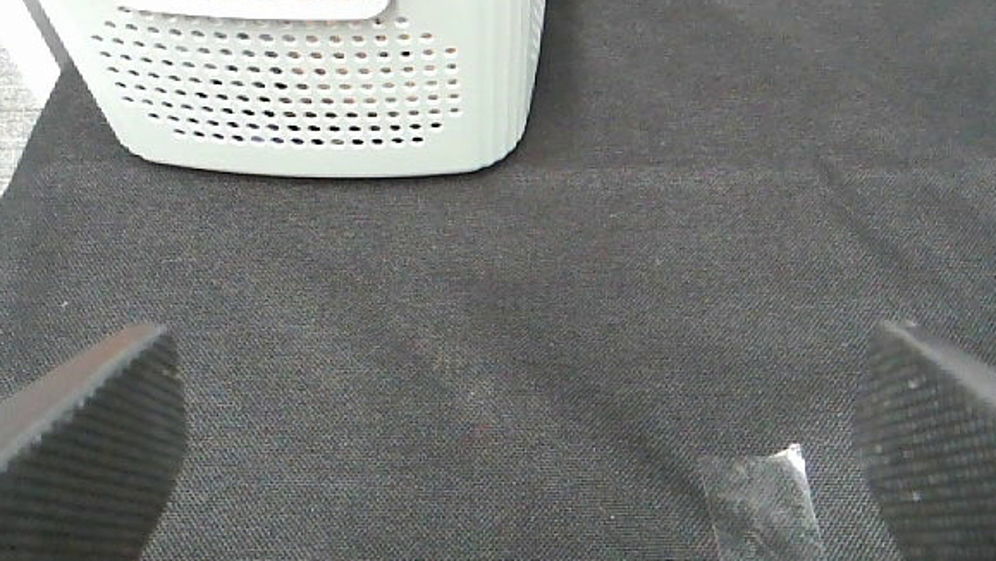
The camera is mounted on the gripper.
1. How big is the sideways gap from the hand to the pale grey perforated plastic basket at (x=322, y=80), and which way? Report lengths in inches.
Should be 3.6 inches to the left.
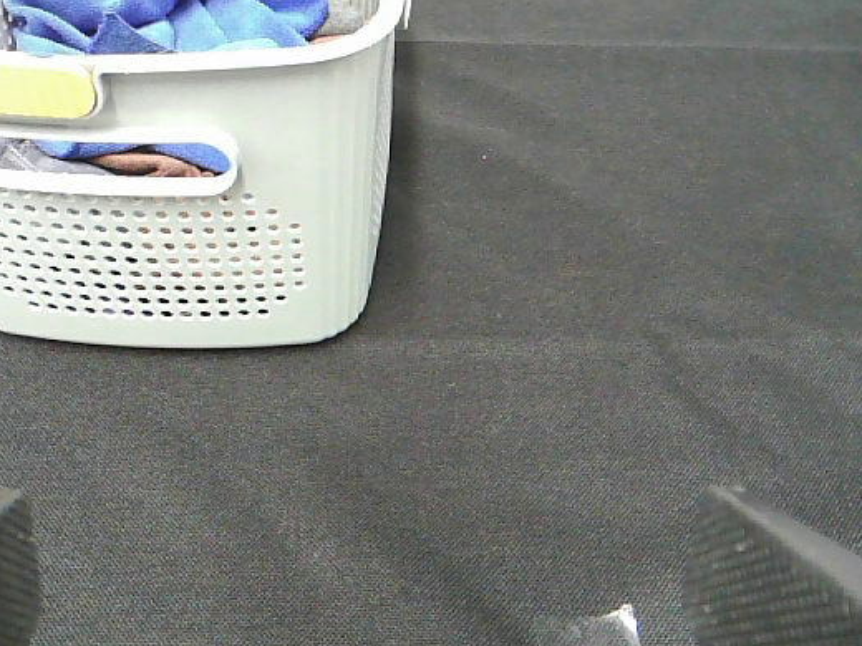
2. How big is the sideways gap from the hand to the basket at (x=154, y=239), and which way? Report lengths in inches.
Should be 3.8 inches to the left.
